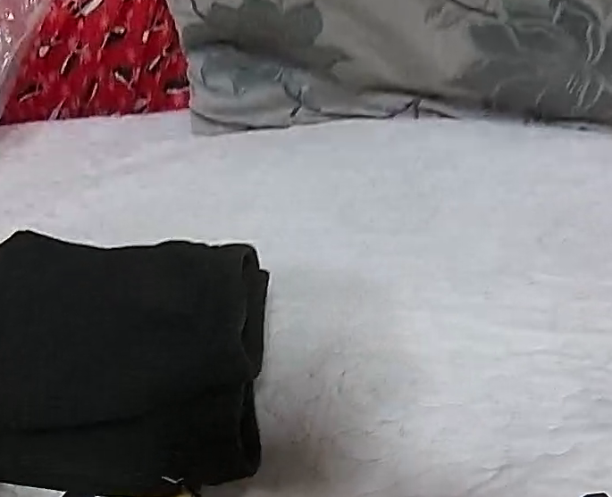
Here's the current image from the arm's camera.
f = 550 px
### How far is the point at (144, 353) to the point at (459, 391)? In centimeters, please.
15.1

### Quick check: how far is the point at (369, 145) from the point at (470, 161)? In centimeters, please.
8.6

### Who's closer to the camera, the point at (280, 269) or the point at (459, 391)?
point at (459, 391)

